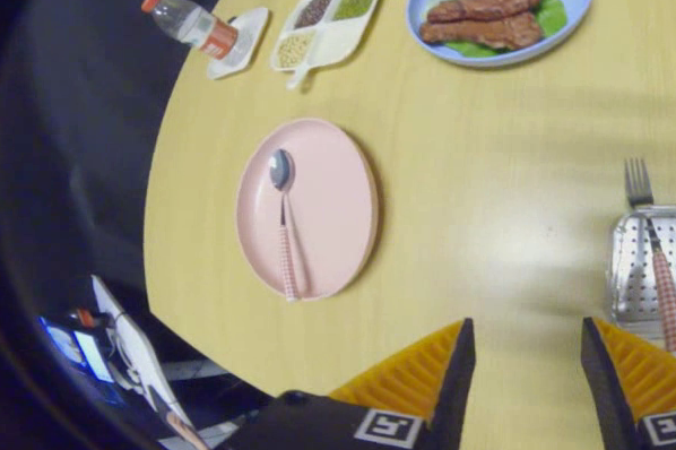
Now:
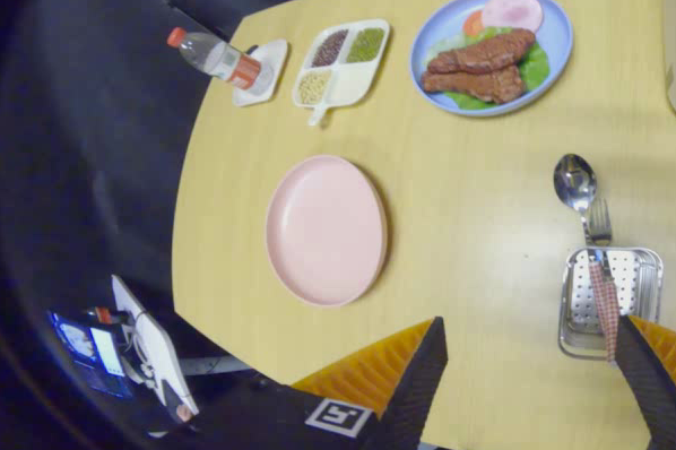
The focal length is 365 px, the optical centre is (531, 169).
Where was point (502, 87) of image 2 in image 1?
[516, 32]
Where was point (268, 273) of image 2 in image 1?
[241, 261]
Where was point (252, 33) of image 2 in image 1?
[232, 5]
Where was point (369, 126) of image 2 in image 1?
[357, 85]
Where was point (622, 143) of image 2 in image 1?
[652, 98]
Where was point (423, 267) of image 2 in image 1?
[422, 247]
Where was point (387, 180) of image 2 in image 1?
[377, 144]
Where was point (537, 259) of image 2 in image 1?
[563, 233]
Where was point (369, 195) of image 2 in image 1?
[356, 162]
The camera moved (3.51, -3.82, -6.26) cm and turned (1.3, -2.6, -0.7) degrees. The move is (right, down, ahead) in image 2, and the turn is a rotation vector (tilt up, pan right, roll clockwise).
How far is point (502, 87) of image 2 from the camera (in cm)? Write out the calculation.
Match in image 1: (516, 32)
Lens distortion: too large to triangulate
Estimated depth ≈ 39.1 cm
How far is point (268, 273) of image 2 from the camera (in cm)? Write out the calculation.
Match in image 1: (241, 261)
Lens distortion: too large to triangulate
Estimated depth ≈ 42.3 cm
